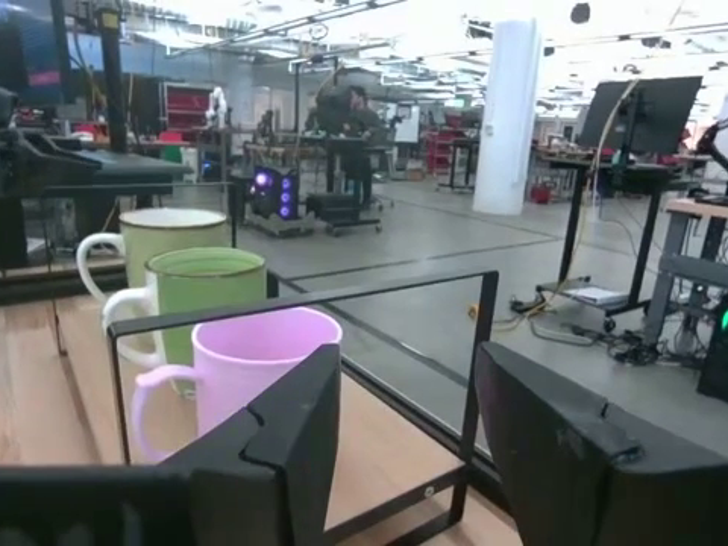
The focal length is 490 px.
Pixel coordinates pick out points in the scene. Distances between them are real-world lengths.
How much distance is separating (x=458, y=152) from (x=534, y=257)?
1856 mm

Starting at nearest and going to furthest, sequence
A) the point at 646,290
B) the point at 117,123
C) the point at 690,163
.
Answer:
the point at 117,123 → the point at 690,163 → the point at 646,290

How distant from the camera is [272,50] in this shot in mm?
4936

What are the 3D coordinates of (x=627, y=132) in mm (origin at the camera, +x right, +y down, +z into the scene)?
(1483, -791, 2780)

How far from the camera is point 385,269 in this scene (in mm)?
3753

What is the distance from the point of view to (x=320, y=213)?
4.734m

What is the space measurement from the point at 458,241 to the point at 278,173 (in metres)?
1.798

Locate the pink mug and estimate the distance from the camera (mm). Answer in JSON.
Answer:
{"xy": [254, 372], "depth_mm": 251}

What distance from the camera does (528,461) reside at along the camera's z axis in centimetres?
8.0

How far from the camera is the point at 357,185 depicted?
4.792m

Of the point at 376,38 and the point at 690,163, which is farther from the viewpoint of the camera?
the point at 376,38

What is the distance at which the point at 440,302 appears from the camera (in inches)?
129.31

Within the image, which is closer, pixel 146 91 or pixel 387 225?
pixel 146 91

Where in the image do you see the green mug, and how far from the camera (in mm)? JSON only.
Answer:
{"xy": [200, 291], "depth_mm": 337}

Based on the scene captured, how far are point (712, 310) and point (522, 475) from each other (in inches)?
114.85

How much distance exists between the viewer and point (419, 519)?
0.324m

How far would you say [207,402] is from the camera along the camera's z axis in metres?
0.268

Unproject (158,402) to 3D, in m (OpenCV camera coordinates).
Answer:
(-0.155, 0.098, 0.369)

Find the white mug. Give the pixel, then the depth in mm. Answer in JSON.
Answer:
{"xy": [163, 243], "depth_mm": 422}

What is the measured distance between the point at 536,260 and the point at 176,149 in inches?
128.20
